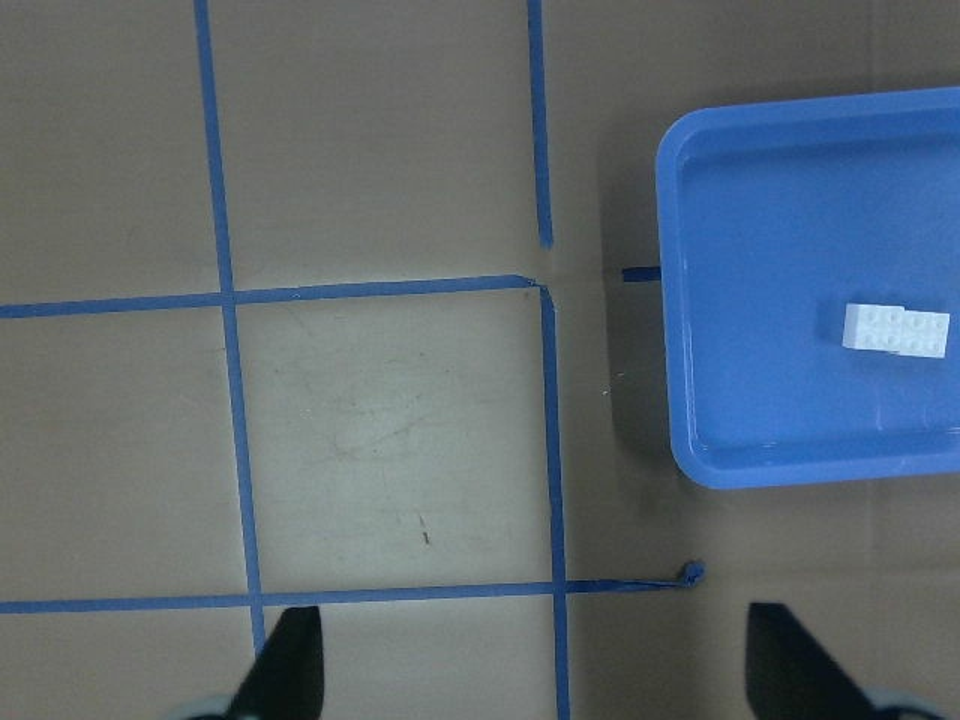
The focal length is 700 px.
the blue tray seen at <804, 209> in-plane gripper correction (metres; positive means right and up) = 0.219, 0.129
the blue tray seen at <804, 209> distance along gripper axis (metres) = 0.366
